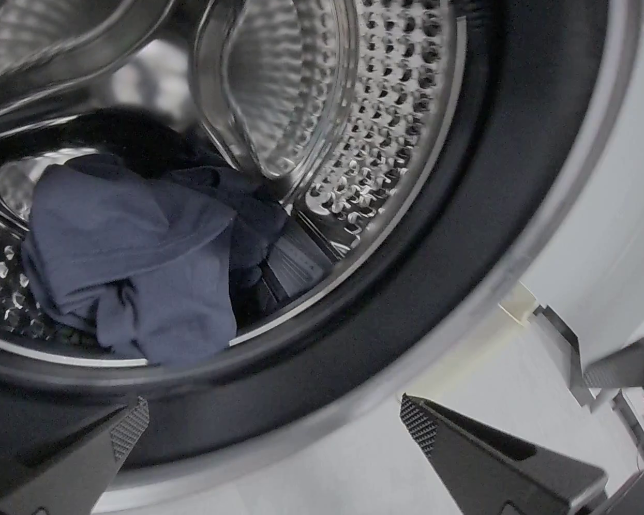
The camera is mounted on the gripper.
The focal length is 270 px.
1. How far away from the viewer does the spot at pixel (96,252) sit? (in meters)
0.114m
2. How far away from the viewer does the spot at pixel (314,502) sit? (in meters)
0.369m
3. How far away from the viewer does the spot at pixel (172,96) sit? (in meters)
0.215m
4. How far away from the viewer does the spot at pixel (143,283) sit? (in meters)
0.133m
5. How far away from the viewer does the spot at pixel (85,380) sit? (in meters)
0.109m
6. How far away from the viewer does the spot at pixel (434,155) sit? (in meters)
0.178m
